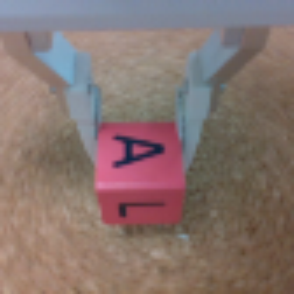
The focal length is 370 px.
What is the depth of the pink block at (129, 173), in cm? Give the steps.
Real span ~ 3.7 cm
Edge pixels: (96, 173), (183, 173)
Span in pixels = 183 - 96 = 87 px
Depth = focal length * real span / span in pixels = 370 * 3.7 / 87 = 15.7 cm
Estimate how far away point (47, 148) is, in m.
0.23
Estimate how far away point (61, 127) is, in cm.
23.8
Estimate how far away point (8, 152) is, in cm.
22.7
